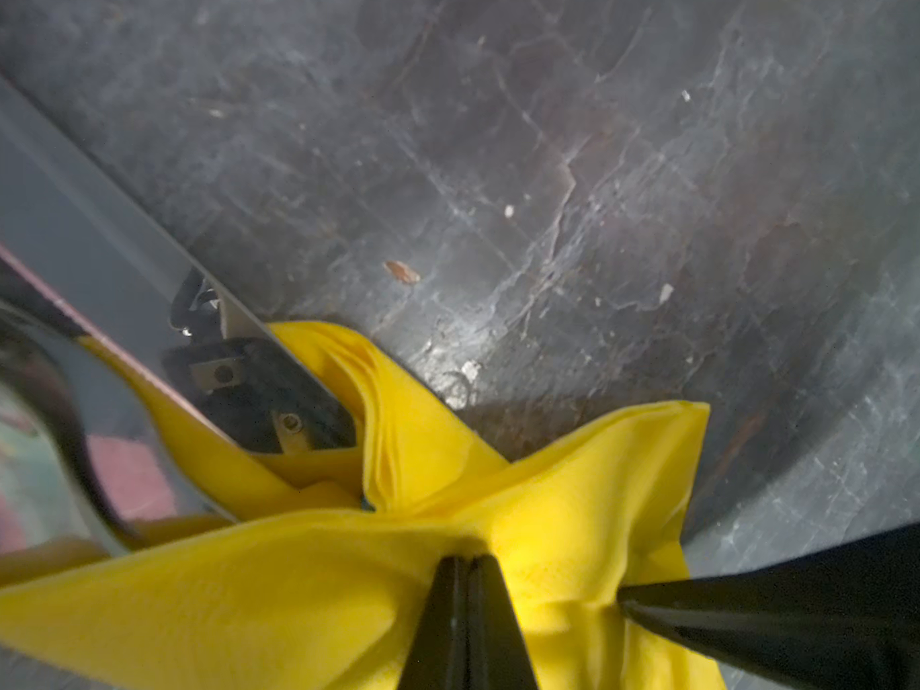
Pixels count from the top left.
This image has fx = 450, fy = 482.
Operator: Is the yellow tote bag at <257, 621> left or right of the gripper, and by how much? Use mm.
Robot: 36 millimetres left
